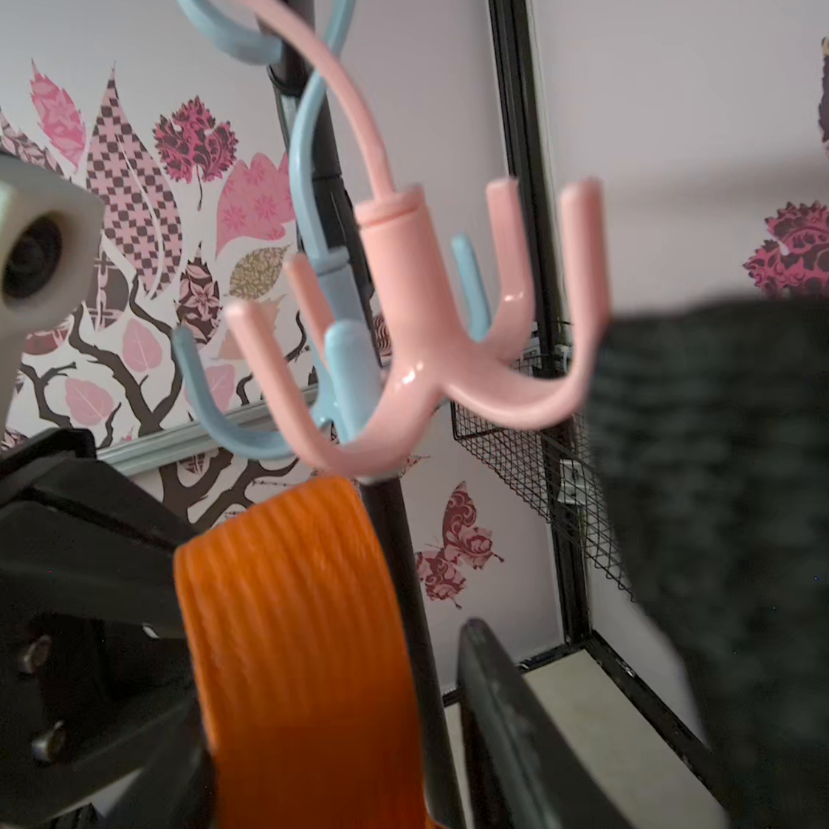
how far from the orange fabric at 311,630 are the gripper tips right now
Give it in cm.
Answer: 2 cm
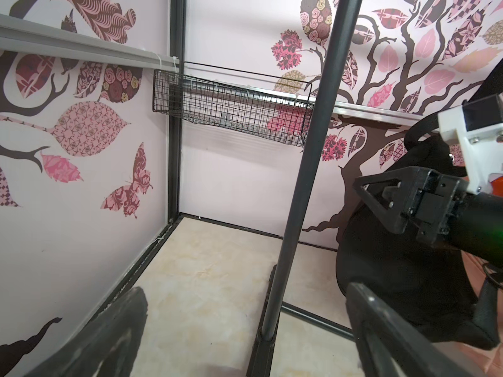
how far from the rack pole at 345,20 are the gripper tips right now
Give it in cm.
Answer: 25 cm
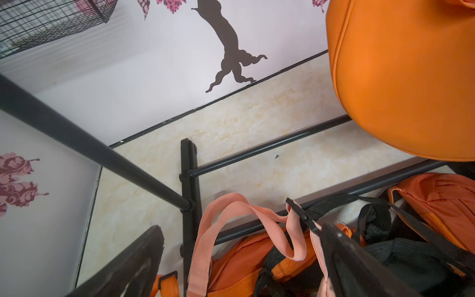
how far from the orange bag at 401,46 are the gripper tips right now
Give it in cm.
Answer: 28 cm
